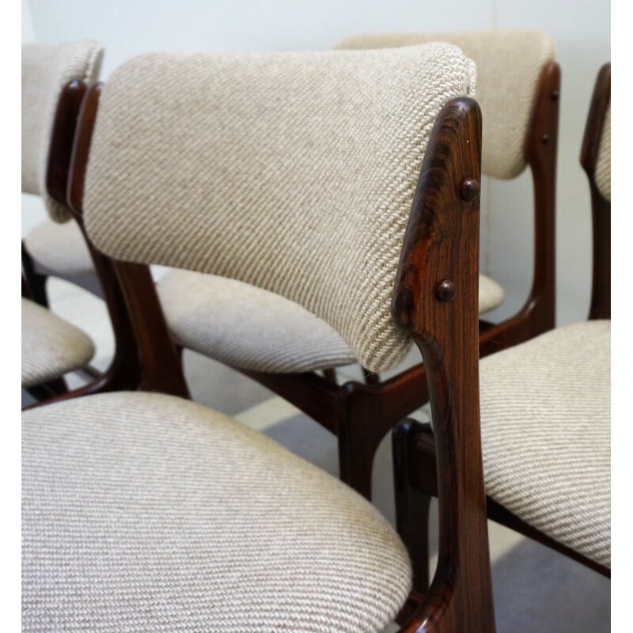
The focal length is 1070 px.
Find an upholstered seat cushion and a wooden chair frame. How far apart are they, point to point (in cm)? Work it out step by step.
Upholstered seat cushion: at (258, 324), depth ~ 147.0 cm
Wooden chair frame: at (426, 325), depth ~ 83.8 cm
Offset across the image ~ 16.6 cm
Depth offset = 147.0 - 83.8 = 63.2 cm
Total distance = sqrt(offset across the image**2 + depth offset**2) = sqrt(16.6**2 + 63.2**2) = 65.3 cm
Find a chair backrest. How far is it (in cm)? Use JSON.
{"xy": [272, 172], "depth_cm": 105.4}
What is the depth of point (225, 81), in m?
1.103
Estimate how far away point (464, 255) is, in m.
0.847
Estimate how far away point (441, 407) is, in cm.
88.7
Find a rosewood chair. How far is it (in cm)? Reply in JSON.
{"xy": [299, 240], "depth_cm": 102.9}
